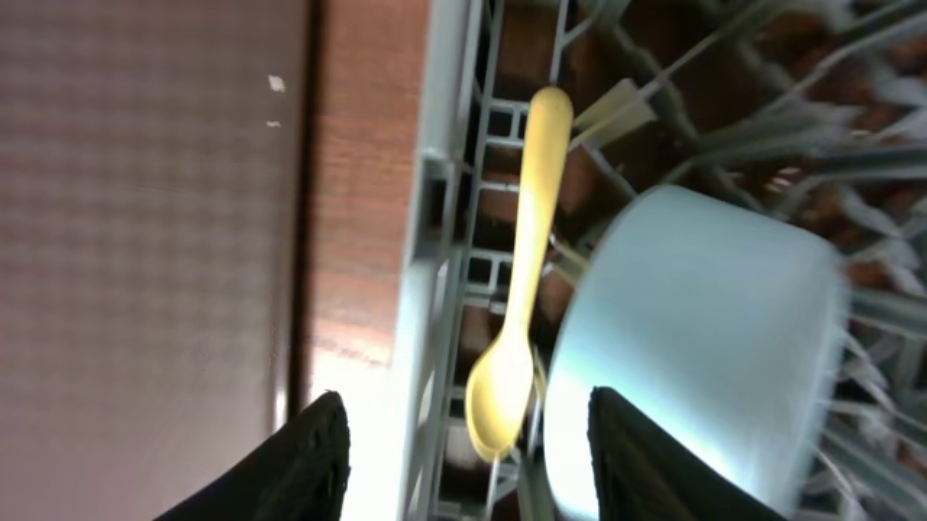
[INFO] lateral gap from the jaws to the yellow spoon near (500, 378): right by 17 millimeters
[INFO] forward distance from fingertips along the approach axis to the yellow spoon: 91 millimeters
